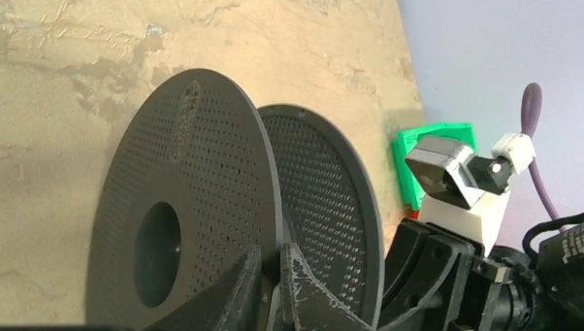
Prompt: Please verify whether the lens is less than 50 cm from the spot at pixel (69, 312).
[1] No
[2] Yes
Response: [2] Yes

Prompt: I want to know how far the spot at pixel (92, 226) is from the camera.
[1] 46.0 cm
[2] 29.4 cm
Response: [2] 29.4 cm

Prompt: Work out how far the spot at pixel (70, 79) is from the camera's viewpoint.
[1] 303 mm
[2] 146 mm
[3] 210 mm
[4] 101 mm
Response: [1] 303 mm

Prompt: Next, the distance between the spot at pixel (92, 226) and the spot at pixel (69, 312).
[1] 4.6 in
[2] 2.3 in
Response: [2] 2.3 in

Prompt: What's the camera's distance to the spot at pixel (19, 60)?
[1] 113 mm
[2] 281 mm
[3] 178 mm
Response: [2] 281 mm

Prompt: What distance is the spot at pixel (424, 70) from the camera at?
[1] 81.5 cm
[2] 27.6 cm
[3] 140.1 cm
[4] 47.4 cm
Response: [1] 81.5 cm

